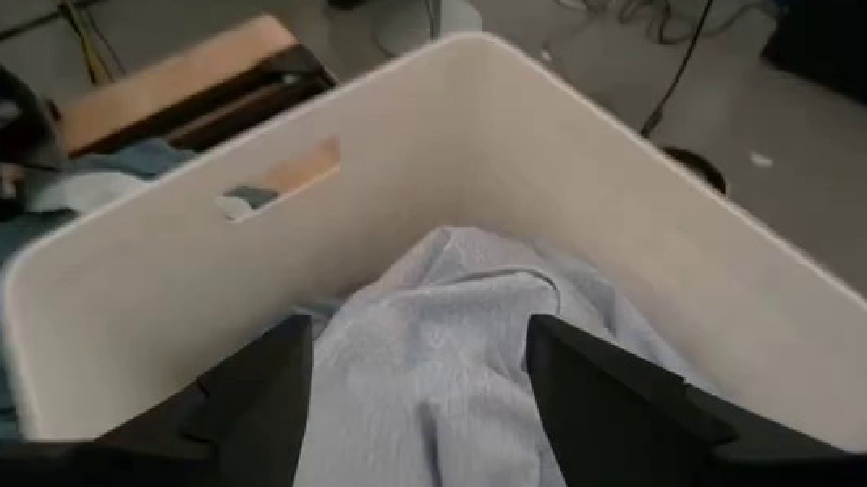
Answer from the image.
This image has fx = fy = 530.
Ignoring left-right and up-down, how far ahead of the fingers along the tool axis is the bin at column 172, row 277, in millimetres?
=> 187
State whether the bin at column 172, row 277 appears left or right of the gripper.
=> left
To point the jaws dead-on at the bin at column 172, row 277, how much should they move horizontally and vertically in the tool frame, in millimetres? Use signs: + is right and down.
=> [-128, 70]
